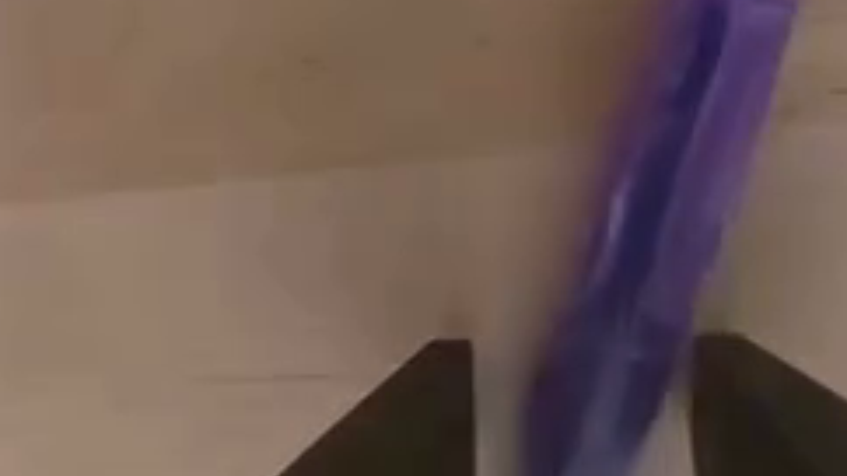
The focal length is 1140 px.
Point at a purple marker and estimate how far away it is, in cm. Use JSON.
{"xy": [694, 113], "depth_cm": 9.7}
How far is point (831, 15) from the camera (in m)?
0.097
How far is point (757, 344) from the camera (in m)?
0.108
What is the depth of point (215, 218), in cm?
10.6
